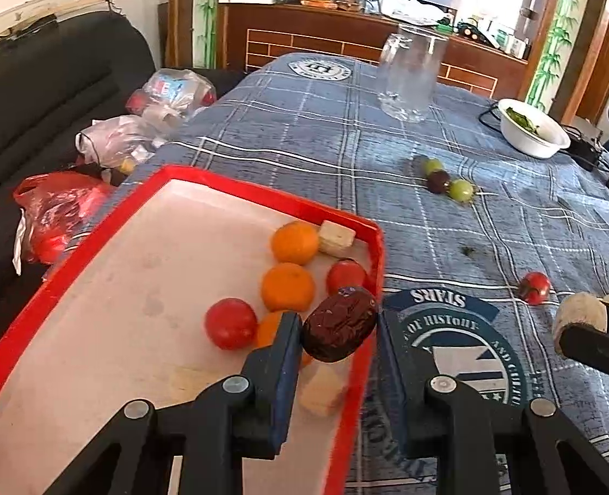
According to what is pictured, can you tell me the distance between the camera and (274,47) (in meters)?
1.112

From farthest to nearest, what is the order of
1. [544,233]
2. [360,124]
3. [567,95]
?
[567,95] → [360,124] → [544,233]

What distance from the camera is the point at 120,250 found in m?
0.231

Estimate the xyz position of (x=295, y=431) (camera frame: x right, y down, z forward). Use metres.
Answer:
(-0.007, 0.100, 0.163)

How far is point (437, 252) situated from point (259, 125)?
0.793 ft

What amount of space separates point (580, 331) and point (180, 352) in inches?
8.62

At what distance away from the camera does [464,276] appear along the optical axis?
26.1cm

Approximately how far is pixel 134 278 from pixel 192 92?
0.840m

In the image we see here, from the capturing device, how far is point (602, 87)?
2919 millimetres

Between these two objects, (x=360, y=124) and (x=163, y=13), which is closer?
(x=360, y=124)

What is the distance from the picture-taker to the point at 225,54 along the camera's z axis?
3.923 feet

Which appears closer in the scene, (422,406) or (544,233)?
(422,406)

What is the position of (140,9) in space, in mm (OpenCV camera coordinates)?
(-793, -1066, 1113)

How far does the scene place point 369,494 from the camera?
14.3 centimetres

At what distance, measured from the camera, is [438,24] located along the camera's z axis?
1014mm

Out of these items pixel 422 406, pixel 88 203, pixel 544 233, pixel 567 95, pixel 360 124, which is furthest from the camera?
pixel 567 95

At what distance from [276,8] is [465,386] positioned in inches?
50.72

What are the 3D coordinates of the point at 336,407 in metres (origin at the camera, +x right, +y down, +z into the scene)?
(0.015, 0.085, 0.163)

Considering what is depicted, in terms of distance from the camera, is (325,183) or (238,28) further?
(238,28)

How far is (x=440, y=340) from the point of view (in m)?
0.218

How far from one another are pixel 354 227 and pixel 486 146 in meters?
0.346

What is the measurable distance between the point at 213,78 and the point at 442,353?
1.214 meters

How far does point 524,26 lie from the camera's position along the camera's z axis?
0.897 meters
